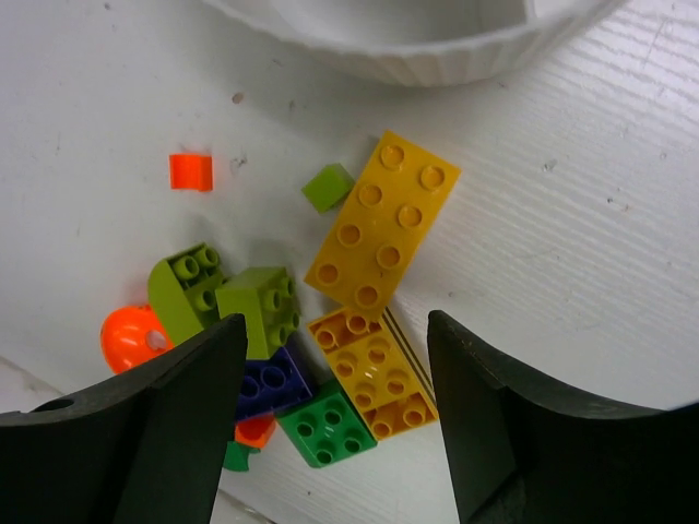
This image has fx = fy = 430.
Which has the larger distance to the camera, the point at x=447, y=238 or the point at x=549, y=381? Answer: point at x=447, y=238
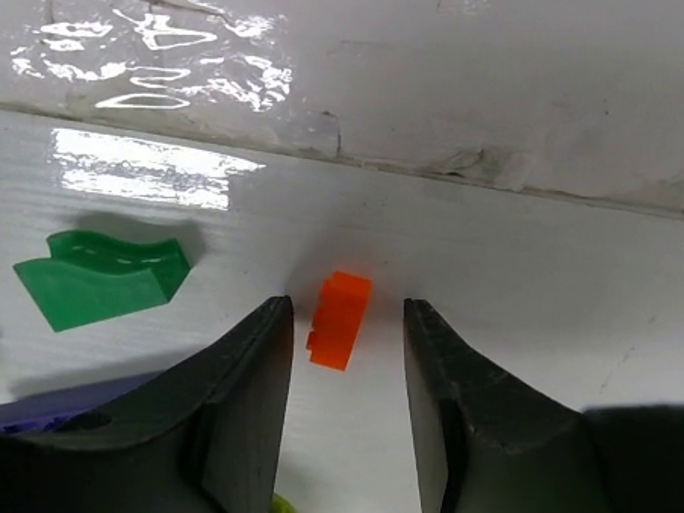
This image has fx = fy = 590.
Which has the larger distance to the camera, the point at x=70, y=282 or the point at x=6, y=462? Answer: point at x=70, y=282
